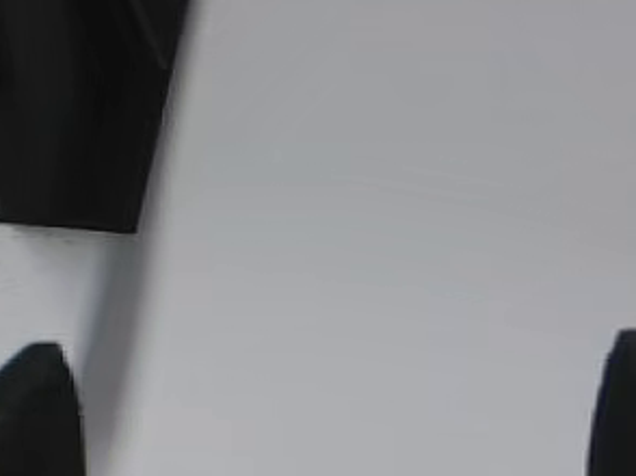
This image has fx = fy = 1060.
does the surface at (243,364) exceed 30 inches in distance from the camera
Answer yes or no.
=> No
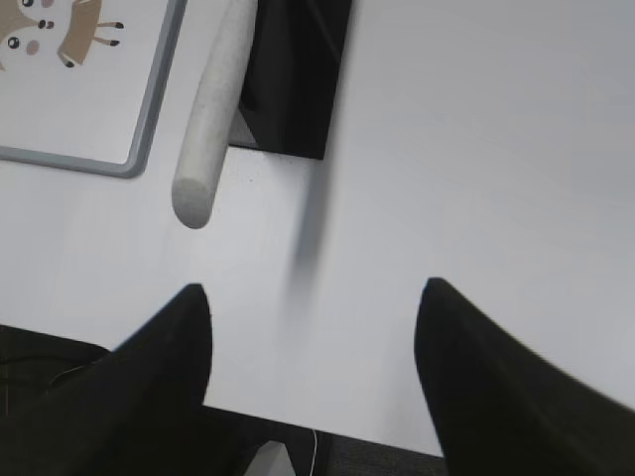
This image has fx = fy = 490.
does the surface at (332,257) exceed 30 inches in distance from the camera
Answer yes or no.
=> No
